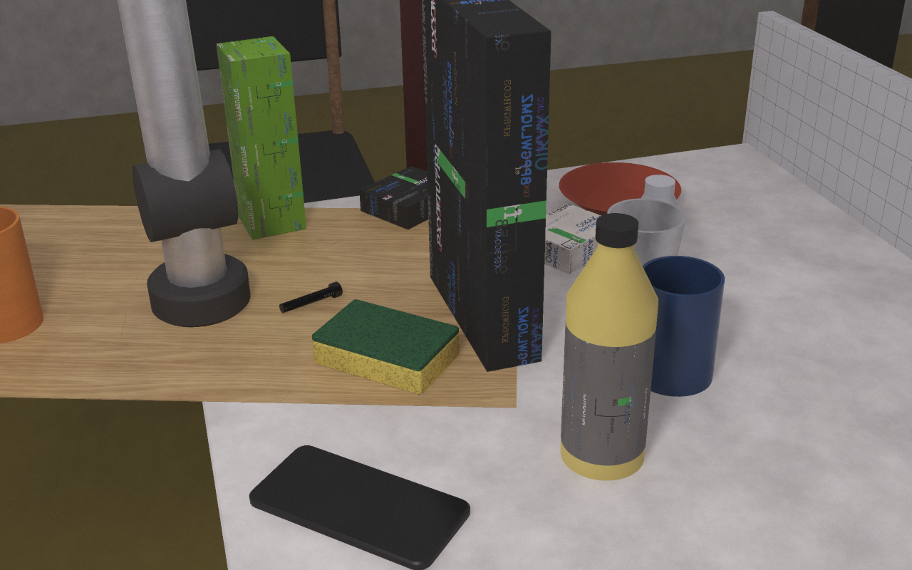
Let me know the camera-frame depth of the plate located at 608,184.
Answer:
Estimated at 130.7 centimetres.
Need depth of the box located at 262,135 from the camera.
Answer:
That's 115.4 centimetres.
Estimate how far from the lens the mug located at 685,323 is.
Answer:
Roughly 90.0 centimetres.
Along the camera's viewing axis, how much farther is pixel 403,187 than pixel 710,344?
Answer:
Pixel 403,187 sits 33.2 centimetres further back.
